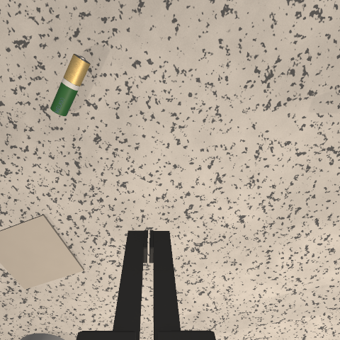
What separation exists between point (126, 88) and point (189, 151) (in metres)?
0.082

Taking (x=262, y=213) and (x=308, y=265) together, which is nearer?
(x=262, y=213)

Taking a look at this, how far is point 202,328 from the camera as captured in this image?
32.5 centimetres

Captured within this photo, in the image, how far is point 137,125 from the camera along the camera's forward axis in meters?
0.202

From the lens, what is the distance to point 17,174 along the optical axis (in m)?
0.215

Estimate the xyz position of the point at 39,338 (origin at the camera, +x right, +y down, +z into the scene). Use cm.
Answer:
(-19.4, 25.1, 31.0)

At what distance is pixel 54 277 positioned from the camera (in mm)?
271

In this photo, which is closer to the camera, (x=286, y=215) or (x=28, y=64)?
(x=28, y=64)

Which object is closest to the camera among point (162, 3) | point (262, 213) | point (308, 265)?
point (162, 3)

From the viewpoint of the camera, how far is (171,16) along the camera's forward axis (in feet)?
0.559

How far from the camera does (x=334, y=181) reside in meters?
0.236

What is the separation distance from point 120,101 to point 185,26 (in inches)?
3.15

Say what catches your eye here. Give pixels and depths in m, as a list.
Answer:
- battery [70, 85]: 0.173 m
- tile [32, 252]: 0.253 m

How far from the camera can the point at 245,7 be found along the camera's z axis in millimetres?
171

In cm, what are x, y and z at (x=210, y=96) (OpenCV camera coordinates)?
(3.6, -6.5, 19.6)

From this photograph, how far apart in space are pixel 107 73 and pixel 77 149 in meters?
0.077

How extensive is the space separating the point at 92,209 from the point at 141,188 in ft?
0.205

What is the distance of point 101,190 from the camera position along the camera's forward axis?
0.745 feet
